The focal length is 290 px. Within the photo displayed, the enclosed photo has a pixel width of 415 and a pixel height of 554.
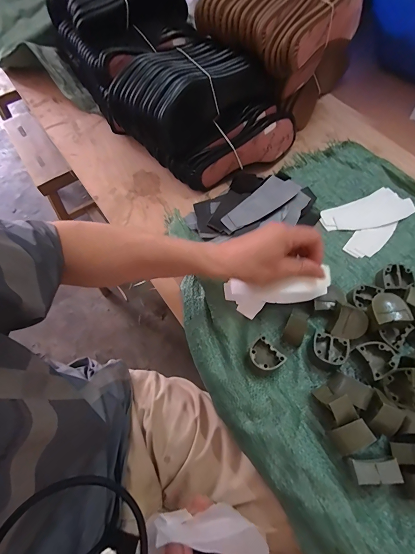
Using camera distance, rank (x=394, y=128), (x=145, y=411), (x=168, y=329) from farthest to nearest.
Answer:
1. (x=168, y=329)
2. (x=394, y=128)
3. (x=145, y=411)

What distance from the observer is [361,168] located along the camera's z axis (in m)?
0.538

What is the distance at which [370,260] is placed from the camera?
1.501 feet

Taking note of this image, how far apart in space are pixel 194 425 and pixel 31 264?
308mm

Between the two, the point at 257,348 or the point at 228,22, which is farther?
the point at 228,22

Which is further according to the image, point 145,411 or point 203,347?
point 145,411

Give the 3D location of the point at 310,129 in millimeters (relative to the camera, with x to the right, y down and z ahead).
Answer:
(210, -302, 603)

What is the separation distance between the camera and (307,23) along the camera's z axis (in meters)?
0.447

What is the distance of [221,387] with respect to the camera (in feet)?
1.233

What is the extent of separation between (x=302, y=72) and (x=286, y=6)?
10.4cm

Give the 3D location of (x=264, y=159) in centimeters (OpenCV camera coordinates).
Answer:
(10.5, -21.6, 54.4)

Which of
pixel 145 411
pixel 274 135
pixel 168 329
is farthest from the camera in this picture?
pixel 168 329

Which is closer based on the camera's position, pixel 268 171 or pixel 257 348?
pixel 257 348

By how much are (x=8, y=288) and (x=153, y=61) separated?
1.463 feet

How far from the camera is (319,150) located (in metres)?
0.563

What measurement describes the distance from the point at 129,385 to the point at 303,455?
10.52 inches

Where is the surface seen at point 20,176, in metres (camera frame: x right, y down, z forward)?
(-1.021, -0.549, 1.606)

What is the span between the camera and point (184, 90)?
46.1 cm

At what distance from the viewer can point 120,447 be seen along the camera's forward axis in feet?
1.289

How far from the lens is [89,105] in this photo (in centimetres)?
67.5

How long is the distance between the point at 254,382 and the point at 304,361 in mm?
72

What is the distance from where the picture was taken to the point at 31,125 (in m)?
0.840

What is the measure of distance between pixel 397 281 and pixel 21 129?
991mm
